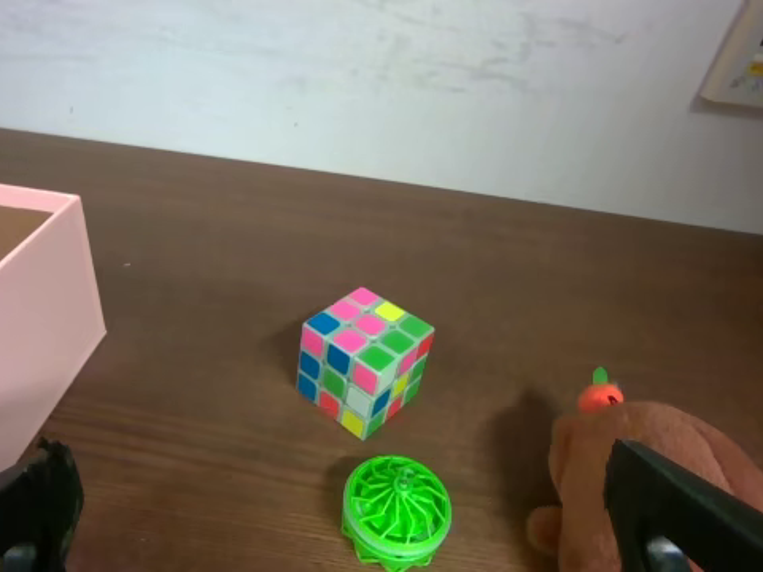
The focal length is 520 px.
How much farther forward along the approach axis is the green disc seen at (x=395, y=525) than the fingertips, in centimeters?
9.5cm from the fingertips.

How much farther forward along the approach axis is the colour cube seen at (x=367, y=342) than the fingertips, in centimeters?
17.5cm from the fingertips.

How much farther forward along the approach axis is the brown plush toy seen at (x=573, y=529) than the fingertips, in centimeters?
9.3cm from the fingertips.

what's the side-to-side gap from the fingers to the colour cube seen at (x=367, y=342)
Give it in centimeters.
Probably 2.0cm right.

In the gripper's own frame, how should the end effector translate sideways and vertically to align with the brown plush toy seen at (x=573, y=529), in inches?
Move 4.3in right and 4.9in down.

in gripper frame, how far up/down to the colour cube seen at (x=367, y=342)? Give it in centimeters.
Go 7.7cm down.

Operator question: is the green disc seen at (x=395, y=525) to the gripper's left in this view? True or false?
False.

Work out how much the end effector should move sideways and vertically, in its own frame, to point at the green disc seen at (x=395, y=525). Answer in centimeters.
The gripper should go 2.9cm right and 12.5cm down.

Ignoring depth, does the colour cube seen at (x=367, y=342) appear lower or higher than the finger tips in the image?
In the image, the colour cube seen at (x=367, y=342) appears higher than the finger tips.

